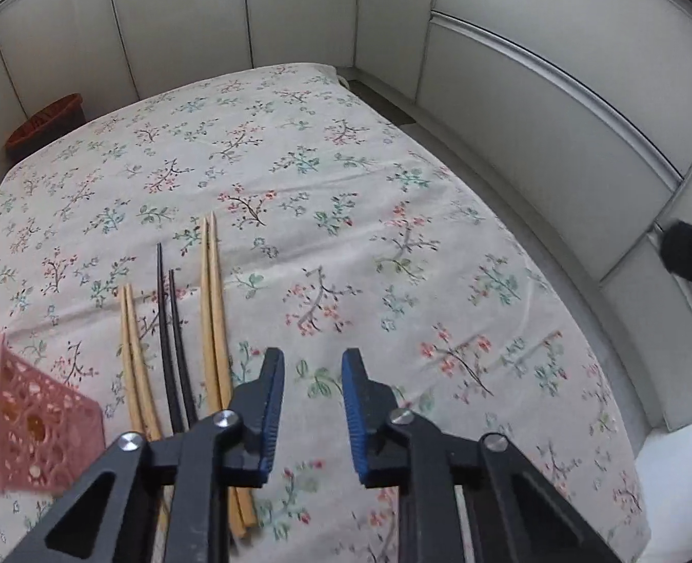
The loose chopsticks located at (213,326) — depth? 195 millimetres
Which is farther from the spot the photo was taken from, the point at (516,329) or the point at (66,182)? the point at (66,182)
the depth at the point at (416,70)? 782 millimetres
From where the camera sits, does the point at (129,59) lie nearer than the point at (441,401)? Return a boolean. false
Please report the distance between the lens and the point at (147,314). 196 millimetres
